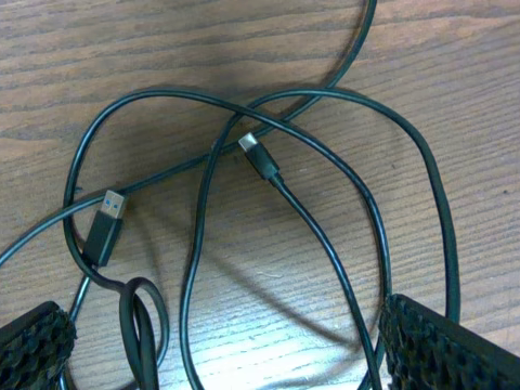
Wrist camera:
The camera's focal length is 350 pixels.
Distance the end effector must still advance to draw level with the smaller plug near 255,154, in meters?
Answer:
About 0.100m.
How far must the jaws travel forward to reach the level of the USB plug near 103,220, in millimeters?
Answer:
87mm.
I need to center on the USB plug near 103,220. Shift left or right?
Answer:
I'd say left.
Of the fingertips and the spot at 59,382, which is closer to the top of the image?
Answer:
The fingertips are nearer the top of the image than the spot at 59,382.
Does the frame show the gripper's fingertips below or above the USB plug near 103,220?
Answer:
The gripper's fingertips appear below the USB plug near 103,220 in the frame.
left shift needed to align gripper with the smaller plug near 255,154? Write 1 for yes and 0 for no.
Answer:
0
